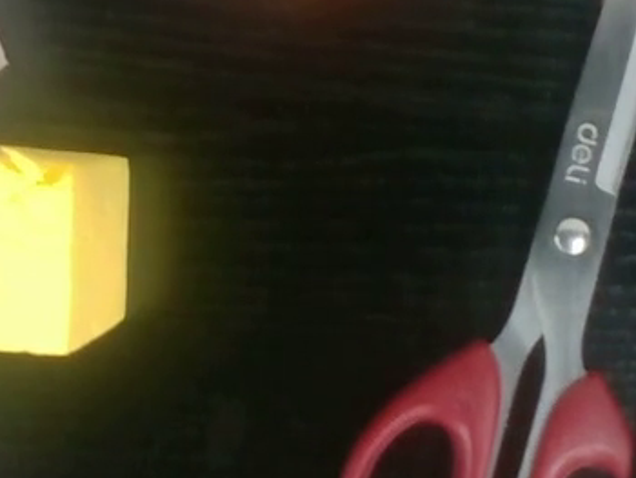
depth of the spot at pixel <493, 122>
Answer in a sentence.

The spot at pixel <493, 122> sits 23.4 centimetres from the camera.

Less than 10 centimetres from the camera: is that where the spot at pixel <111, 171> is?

no

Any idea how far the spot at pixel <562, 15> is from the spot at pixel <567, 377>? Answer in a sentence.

The 3D distance between the spot at pixel <562, 15> and the spot at pixel <567, 377> comes to 7.7 centimetres.

